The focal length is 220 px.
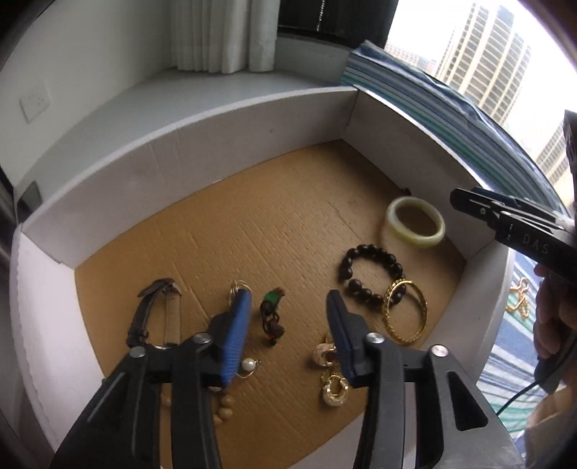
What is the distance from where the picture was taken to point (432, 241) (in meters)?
0.22

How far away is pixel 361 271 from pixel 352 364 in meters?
0.16

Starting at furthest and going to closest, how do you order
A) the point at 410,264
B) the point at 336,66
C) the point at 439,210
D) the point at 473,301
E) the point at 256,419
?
the point at 336,66, the point at 439,210, the point at 410,264, the point at 473,301, the point at 256,419

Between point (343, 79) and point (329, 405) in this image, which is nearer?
point (329, 405)

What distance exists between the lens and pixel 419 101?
398mm

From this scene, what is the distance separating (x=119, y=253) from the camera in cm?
19.1

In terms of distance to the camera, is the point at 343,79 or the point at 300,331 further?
the point at 343,79

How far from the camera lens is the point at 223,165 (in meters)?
0.24

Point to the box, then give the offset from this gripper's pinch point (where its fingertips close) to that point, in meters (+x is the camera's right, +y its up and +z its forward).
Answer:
[202,119], offset (-0.078, 0.145, 0.043)

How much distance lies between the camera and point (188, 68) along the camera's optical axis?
48.7 centimetres

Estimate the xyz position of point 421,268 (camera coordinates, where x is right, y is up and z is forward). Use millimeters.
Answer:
(160, -35, 228)

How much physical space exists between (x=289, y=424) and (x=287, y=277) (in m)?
0.14

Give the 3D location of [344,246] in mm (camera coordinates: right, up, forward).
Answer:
(61, -9, 230)

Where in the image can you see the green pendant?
[273,314]

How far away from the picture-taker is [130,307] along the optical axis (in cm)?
16.7

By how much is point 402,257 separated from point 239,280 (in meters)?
0.18

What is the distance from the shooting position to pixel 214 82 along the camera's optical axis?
1.468 ft

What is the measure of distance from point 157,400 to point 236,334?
45 millimetres

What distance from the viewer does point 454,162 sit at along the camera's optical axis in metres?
0.20
